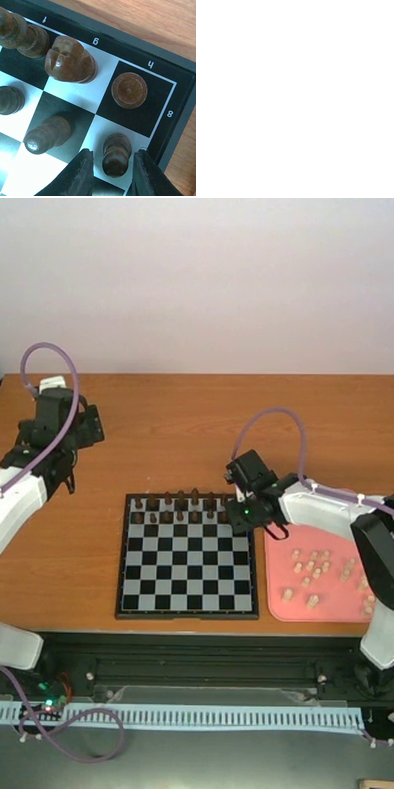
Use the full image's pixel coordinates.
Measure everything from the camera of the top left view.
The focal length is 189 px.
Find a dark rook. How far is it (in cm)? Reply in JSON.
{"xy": [129, 90], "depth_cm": 7.0}
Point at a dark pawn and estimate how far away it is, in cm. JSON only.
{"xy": [116, 153], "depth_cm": 8.0}
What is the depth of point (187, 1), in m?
0.114
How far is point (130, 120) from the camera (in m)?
0.101
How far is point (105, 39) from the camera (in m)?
0.100
